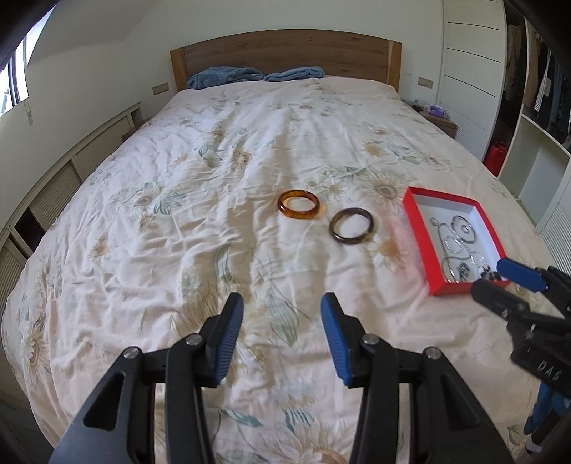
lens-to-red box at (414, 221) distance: 0.33 m
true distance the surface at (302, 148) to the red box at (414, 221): 0.34 m
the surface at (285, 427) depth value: 0.16 m
